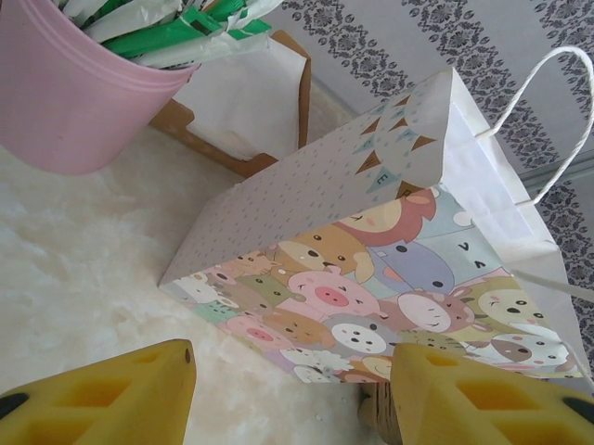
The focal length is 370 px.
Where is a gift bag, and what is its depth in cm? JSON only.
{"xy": [384, 236], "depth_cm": 18.6}
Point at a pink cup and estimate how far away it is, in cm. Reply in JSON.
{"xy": [75, 101], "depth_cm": 22.3}
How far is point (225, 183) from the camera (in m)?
0.424
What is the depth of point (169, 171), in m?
0.376
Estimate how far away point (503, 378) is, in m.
0.070
